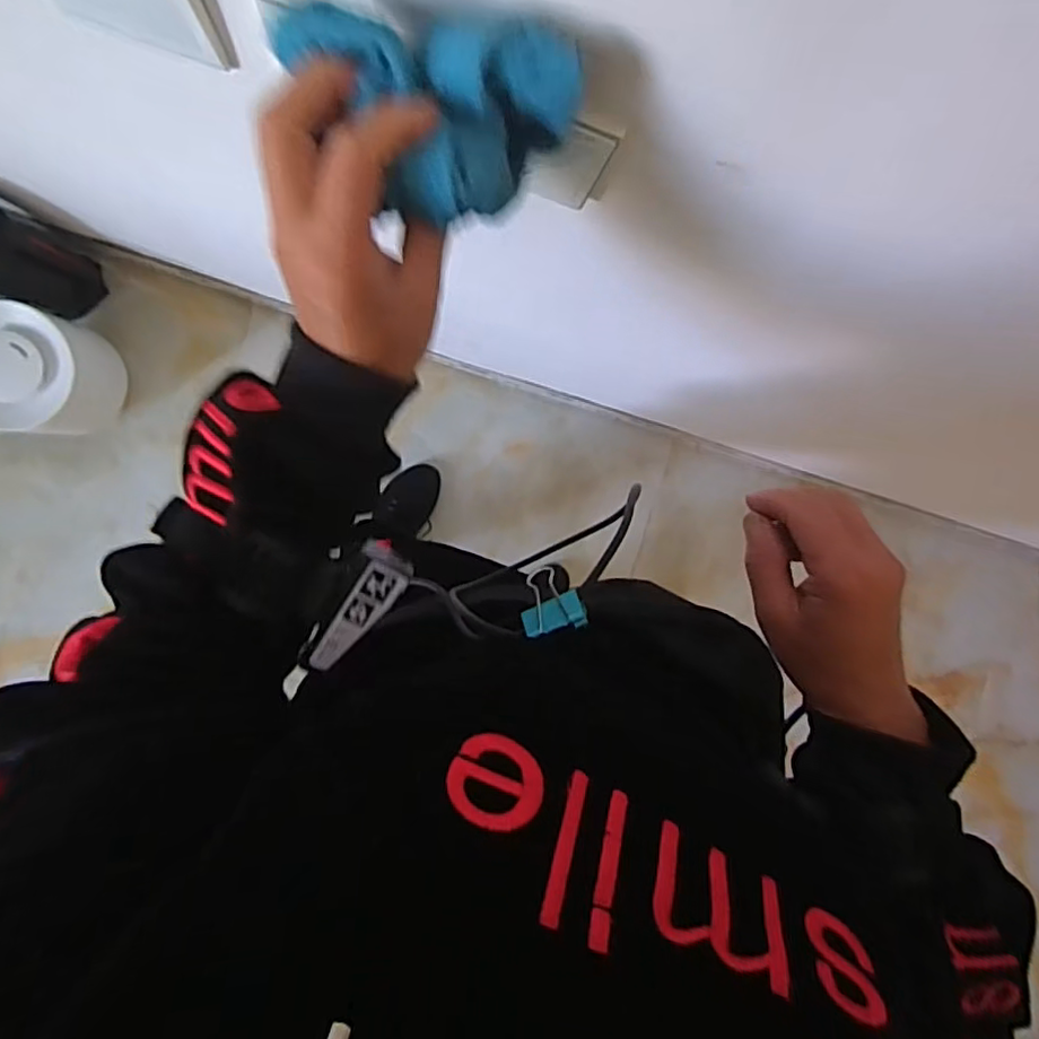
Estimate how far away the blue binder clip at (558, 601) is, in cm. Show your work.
Edges: (550, 564), (550, 634)
True span ≈ 3.7 cm
Span in the image = 634 - 564 = 70 px
Focal length ≈ 690 px
Depth = focal length × true span / span in the image = 690 × 3.7 / 70 = 36.5 cm
